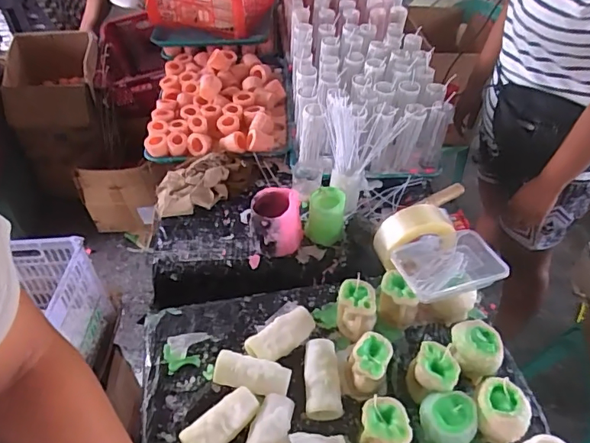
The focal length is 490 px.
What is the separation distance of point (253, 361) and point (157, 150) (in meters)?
0.555

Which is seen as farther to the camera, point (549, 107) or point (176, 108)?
point (176, 108)

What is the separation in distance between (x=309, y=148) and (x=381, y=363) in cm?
49.2

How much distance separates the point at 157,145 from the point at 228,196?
0.666 feet

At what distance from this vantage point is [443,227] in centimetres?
81.7

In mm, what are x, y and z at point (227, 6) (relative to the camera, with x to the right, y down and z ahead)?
(-181, -577, 1299)

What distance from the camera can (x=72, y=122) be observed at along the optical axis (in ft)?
5.378

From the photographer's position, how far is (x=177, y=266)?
907 mm

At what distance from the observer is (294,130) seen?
1158mm

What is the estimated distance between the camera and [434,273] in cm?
78.4

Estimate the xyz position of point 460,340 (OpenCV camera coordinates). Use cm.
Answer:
(24.9, 17.9, 73.9)

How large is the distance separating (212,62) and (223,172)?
409 mm

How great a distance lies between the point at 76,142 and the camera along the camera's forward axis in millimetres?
1780

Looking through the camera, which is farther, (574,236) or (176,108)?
(574,236)

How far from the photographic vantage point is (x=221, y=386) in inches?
28.91

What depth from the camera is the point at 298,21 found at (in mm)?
1268

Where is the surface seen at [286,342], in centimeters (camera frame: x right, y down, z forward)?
(-1.4, 18.8, 75.6)

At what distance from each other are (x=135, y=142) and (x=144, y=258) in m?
0.437

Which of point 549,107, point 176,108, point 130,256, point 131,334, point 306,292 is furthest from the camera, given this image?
point 130,256

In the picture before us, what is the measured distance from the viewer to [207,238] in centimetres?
94.1

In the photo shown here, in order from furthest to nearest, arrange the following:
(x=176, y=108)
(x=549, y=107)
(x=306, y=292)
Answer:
(x=176, y=108) > (x=549, y=107) > (x=306, y=292)

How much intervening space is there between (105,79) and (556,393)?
1.757 meters
